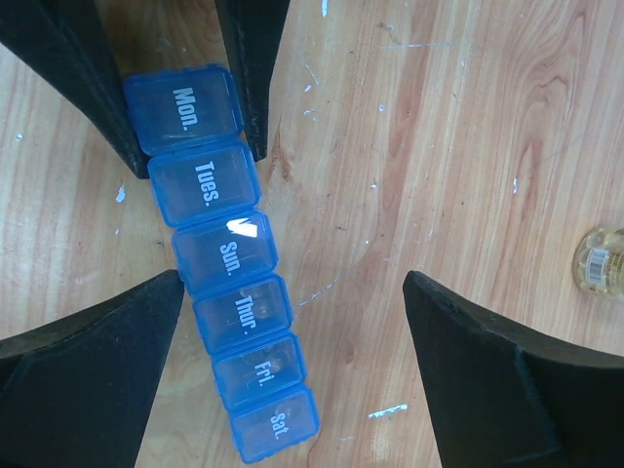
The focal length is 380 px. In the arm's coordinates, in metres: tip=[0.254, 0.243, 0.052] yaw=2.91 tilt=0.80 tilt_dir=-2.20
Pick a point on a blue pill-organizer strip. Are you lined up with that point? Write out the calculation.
Blue pill-organizer strip: at (185, 112)
Spot straight below the gripper: (281, 273)
Offset right in the image: about -0.037 m
Offset up in the image: about 0.064 m
Image right, in the arm's axes = (cos(yaw), sin(yaw)) = (cos(2.91), sin(2.91)) = (-0.973, 0.230)
Image up, in the arm's axes = (-sin(yaw), cos(yaw)) = (-0.230, -0.973)
Move = offset right * image right + offset up * image up = -0.037 * (-0.973, 0.230) + 0.064 * (-0.230, -0.973) = (0.021, -0.071) m
New position = tip + move = (0.254, 0.243) + (0.021, -0.071) = (0.275, 0.172) m
Distance to move = sqrt(0.021^2 + (-0.071)^2) = 0.074 m
Lined up (within 0.02 m)? 0.074 >= 0.02, so no
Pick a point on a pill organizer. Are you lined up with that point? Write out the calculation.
Pill organizer: at (209, 182)
Spot straight below the gripper: (281, 273)
Offset right in the image: about -0.029 m
Offset up in the image: about 0.038 m
Image right, in the arm's axes = (cos(yaw), sin(yaw)) = (cos(2.91), sin(2.91)) = (-0.973, 0.230)
Image up, in the arm's axes = (-sin(yaw), cos(yaw)) = (-0.230, -0.973)
Move = offset right * image right + offset up * image up = -0.029 * (-0.973, 0.230) + 0.038 * (-0.230, -0.973) = (0.019, -0.044) m
New position = tip + move = (0.254, 0.243) + (0.019, -0.044) = (0.273, 0.199) m
Distance to move = sqrt(0.019^2 + (-0.044)^2) = 0.048 m
Lined up (within 0.02 m)? 0.048 >= 0.02, so no
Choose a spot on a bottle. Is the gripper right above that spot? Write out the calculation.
Bottle: at (599, 257)
Spot straight below the gripper: (281, 273)
Offset right in the image: about 0.215 m
Offset up in the image: about -0.012 m (measured parallel to the ground, though from here the point appears above the landing spot)
Image right, in the arm's axes = (cos(yaw), sin(yaw)) = (cos(2.91), sin(2.91)) = (-0.973, 0.230)
Image up, in the arm's axes = (-sin(yaw), cos(yaw)) = (-0.230, -0.973)
Move = offset right * image right + offset up * image up = 0.215 * (-0.973, 0.230) + (-0.012) * (-0.230, -0.973) = (-0.206, 0.061) m
New position = tip + move = (0.254, 0.243) + (-0.206, 0.061) = (0.048, 0.304) m
Distance to move = sqrt((-0.206)^2 + 0.061^2) = 0.215 m
Lined up (within 0.02 m)? 0.215 >= 0.02, so no
